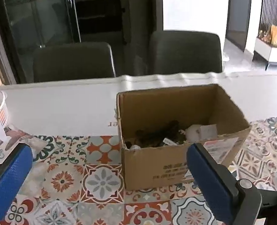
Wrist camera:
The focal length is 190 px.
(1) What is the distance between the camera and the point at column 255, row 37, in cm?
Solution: 235.8 centimetres
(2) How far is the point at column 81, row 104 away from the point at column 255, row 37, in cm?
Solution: 291.8 centimetres
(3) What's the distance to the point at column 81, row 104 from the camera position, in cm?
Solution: 60.5 centimetres
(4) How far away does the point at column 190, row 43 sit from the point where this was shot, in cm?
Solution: 85.2 centimetres
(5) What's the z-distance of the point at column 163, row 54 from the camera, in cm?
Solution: 87.1 centimetres
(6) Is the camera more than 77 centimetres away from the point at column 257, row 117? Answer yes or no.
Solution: no
